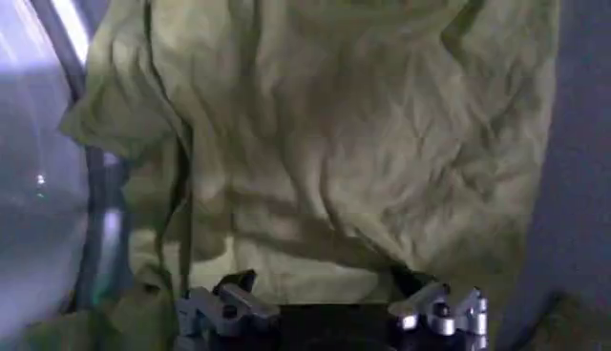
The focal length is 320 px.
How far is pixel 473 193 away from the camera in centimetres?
19.2

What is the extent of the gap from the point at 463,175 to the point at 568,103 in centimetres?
8.1

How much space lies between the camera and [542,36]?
0.185m

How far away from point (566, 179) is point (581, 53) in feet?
0.255

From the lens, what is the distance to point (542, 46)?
185 millimetres

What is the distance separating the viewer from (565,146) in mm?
198

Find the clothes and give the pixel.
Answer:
(325, 143)

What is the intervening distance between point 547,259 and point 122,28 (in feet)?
0.960

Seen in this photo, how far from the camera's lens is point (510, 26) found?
18.6 centimetres

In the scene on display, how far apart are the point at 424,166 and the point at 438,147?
1.4 cm

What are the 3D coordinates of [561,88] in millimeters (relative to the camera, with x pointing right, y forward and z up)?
(159, 195, 55)

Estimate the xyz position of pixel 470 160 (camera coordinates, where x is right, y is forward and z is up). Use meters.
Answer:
(0.101, 0.193, 0.009)

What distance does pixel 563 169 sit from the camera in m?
0.199

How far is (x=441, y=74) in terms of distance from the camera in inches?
7.23

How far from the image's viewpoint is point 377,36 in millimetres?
176
